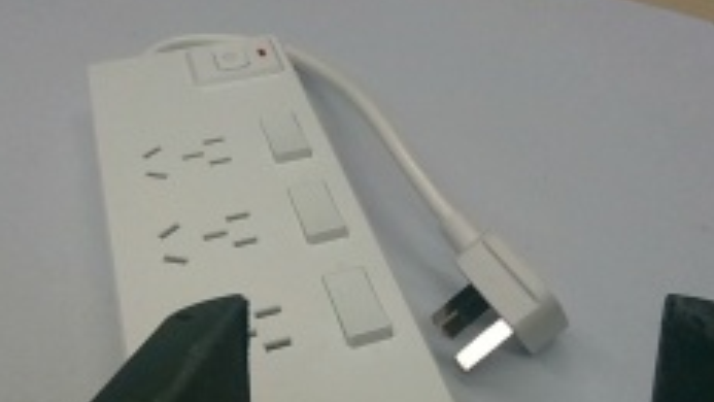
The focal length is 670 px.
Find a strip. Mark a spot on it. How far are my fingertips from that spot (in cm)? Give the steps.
Where the fingertips would meet: at (444, 338), depth ≈ 11.2 cm
Strip: at (202, 208), depth ≈ 23.4 cm
Ahead = object depth - fingertip depth = 23.4 - 11.2 = 12.2 cm
Right of the fingertips ≈ -7.5 cm
Down from the fingertips ≈ -3.8 cm
Distance = √(ahead² + right² + down²) = √(12.2² + (-7.5)² + (-3.8)²) = 14.8 cm
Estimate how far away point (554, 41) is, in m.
0.353
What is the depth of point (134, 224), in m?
0.229
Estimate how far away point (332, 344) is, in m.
0.200
